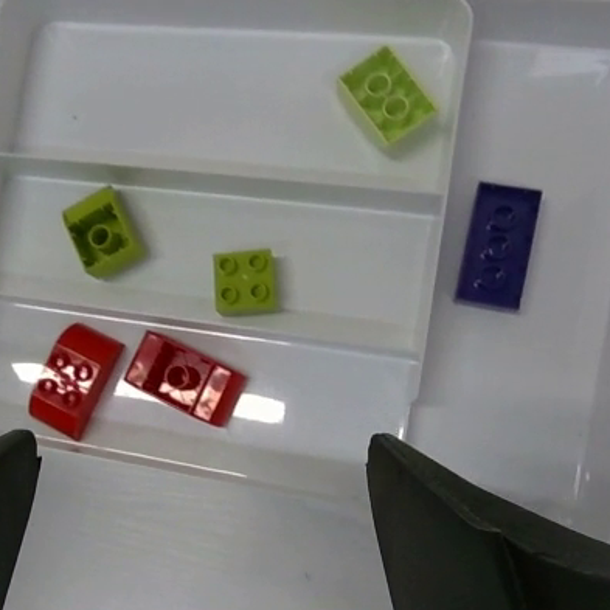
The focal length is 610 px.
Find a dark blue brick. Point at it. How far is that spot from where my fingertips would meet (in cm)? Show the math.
Where the fingertips would meet: pixel (199, 446), depth ≈ 14.9 cm
Dark blue brick: pixel (497, 247), depth ≈ 31.6 cm
Ahead = object depth - fingertip depth = 31.6 - 14.9 = 16.7 cm
Right of the fingertips ≈ 14.9 cm
Down from the fingertips ≈ -8.2 cm
Total distance = √(ahead² + right² + down²) = √(16.7² + 14.9² + (-8.2)²) = 23.8 cm
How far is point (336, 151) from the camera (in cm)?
34.2
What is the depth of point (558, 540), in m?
0.082
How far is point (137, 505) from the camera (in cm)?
35.0
